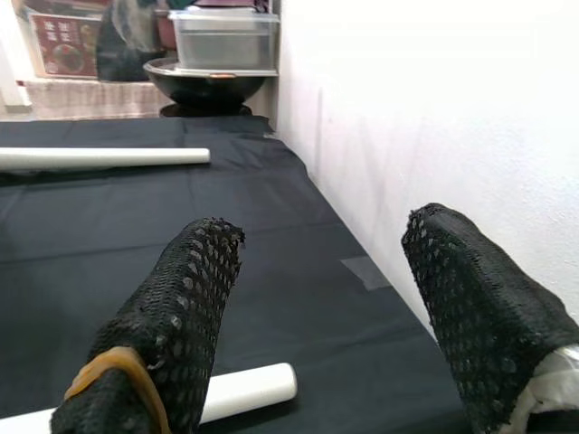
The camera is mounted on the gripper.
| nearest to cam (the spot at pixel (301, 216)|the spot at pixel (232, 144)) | spot at pixel (301, 216) |
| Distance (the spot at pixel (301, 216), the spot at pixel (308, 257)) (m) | 0.10 |
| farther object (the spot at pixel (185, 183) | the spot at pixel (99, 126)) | spot at pixel (99, 126) |
